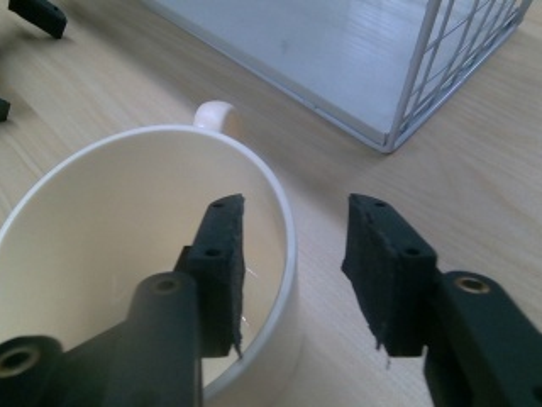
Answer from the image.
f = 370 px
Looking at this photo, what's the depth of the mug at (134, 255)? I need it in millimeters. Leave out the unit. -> 150
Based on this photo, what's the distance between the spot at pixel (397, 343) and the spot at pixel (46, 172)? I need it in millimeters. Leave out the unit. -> 230
